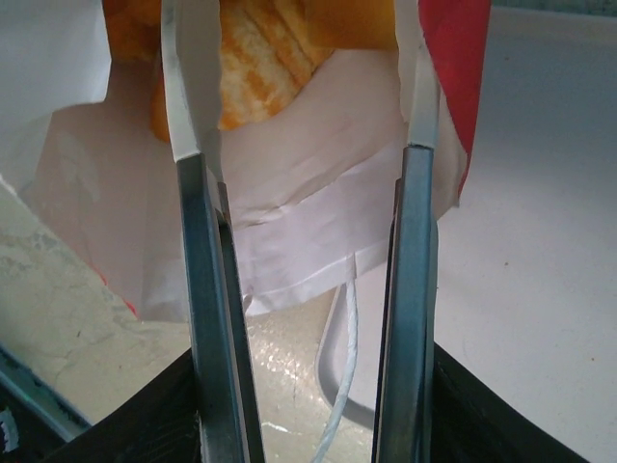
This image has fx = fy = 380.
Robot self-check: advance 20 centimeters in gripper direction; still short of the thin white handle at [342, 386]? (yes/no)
No.
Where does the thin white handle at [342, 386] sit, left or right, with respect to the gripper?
Right.
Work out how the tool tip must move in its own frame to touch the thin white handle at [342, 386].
2.0 centimeters to the right, 13.8 centimeters down, 10.6 centimeters forward.
